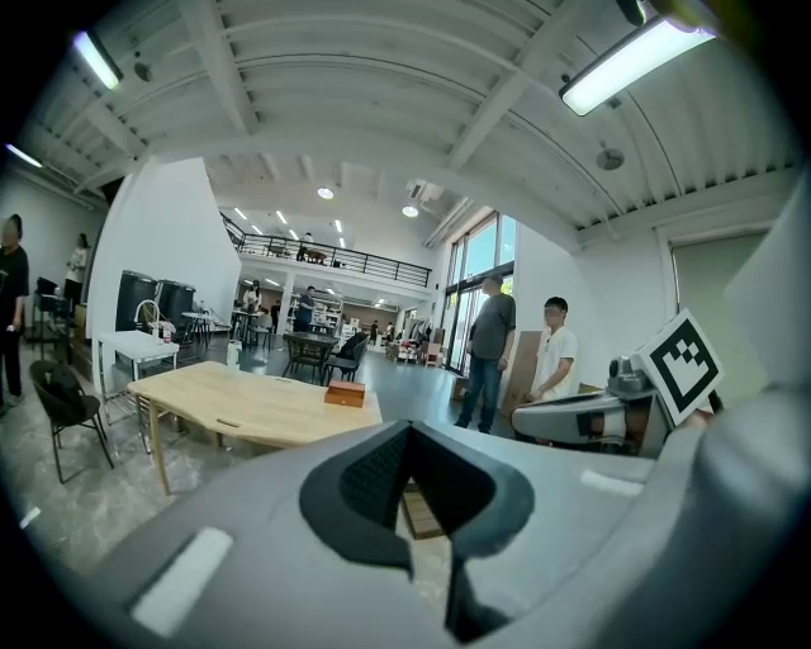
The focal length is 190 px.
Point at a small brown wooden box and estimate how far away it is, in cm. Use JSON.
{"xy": [344, 393], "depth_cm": 118.0}
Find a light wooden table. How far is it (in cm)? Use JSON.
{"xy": [240, 404], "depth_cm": 72.3}
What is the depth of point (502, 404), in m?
2.507
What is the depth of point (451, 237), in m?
5.963
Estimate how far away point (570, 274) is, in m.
2.000
